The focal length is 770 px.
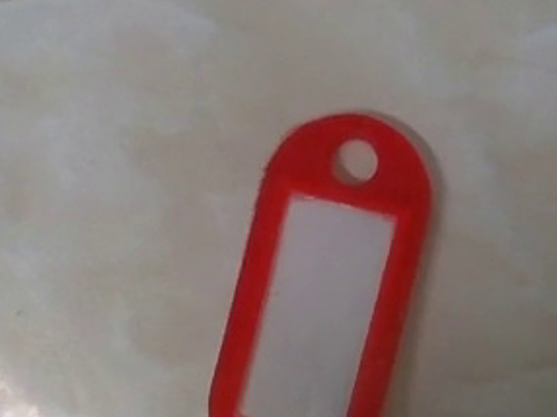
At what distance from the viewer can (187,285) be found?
10.4 cm

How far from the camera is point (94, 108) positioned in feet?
0.36

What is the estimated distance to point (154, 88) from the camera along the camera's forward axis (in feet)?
0.35

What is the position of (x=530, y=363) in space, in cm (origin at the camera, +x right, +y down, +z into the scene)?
(3.1, 1.9, 9.4)

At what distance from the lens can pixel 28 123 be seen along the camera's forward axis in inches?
4.38

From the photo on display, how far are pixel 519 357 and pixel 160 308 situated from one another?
0.156 feet

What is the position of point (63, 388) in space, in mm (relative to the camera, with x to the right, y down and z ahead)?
(-30, 25, 108)

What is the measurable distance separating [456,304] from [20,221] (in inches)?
2.45

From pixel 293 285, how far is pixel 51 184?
0.125 ft

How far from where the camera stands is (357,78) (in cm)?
10.1

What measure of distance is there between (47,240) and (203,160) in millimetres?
26

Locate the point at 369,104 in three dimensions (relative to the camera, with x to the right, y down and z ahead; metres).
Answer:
(0.012, -0.014, 0.100)

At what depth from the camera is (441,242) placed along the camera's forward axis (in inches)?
3.83

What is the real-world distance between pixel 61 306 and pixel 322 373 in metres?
0.04

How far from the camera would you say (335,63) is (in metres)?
0.10

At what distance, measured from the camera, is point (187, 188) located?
10.5cm

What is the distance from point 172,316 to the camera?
0.343 ft

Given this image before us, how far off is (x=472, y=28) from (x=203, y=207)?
0.04 m
